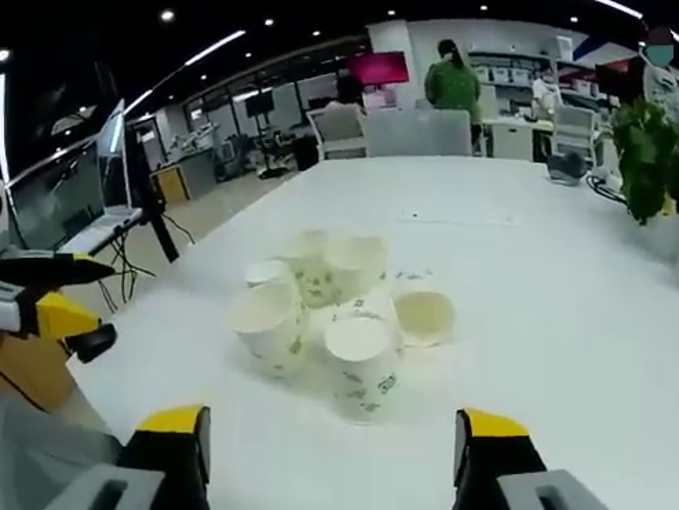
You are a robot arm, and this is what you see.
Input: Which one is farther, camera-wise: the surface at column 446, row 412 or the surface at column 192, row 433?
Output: surface at column 446, row 412
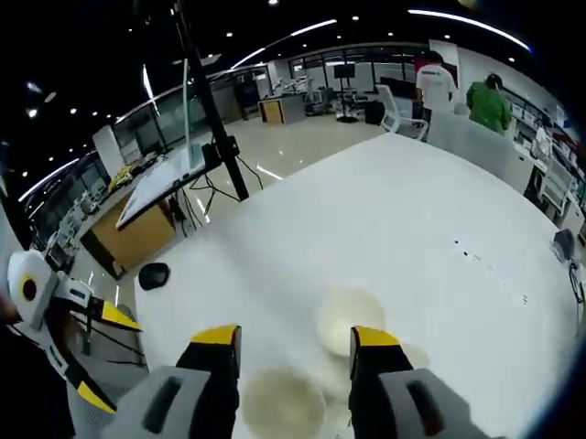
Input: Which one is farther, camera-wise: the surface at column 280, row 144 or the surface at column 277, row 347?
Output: surface at column 280, row 144
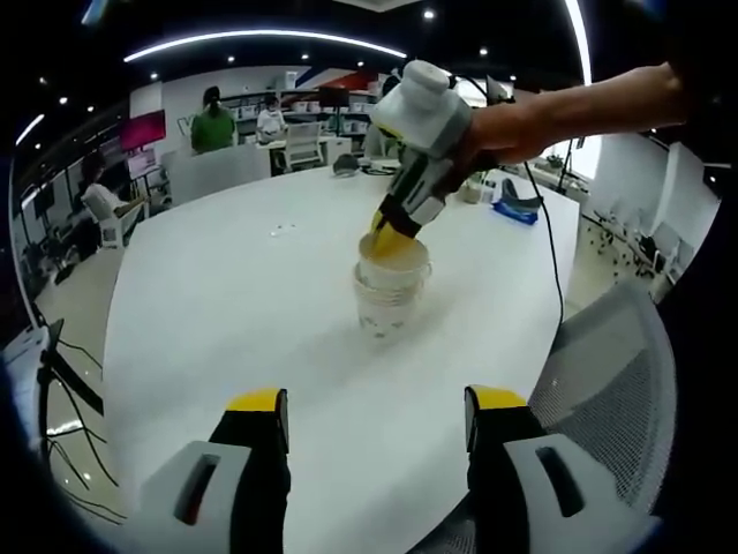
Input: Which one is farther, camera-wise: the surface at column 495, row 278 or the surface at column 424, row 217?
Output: surface at column 495, row 278
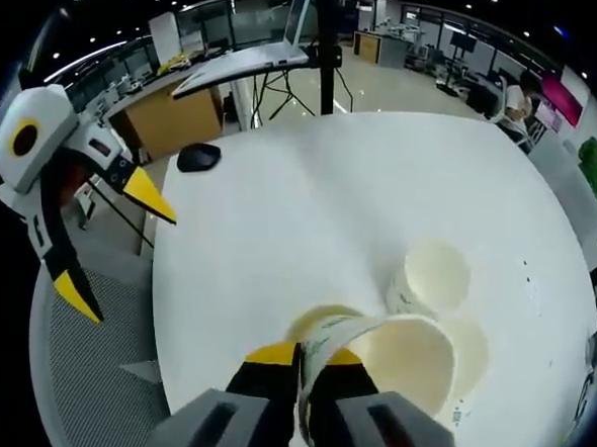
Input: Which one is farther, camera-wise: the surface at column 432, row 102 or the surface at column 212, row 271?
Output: surface at column 432, row 102
